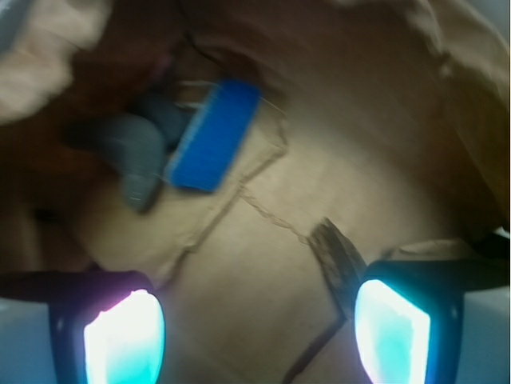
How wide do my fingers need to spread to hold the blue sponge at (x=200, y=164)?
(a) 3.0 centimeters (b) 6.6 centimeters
(a)
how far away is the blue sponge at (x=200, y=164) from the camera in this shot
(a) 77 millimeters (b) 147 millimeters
(b)
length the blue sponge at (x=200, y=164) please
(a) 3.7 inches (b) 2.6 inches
(b)
